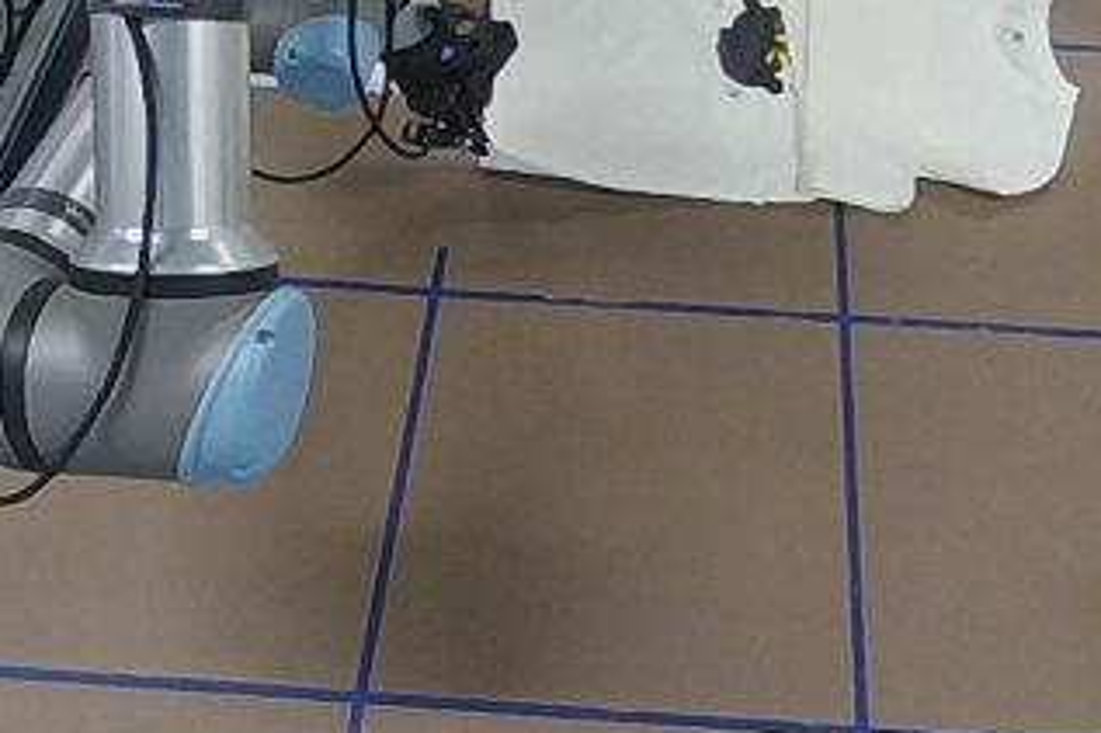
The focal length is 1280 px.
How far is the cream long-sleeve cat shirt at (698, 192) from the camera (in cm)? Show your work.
Physical size ≈ 43.5 cm
Endpoints: (487, 171), (908, 213)
Apparent size = √((908 - 487)² + (213 - 171)²) = 423 px
Distance = focal length × physical size / apparent size = 1280 × 43.5 / 423 = 131.6 cm
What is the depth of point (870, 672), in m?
1.038
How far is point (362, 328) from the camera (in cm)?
123.1
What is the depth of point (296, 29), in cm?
99.2
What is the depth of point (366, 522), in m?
1.115
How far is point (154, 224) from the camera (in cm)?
69.3
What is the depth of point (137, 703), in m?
1.021
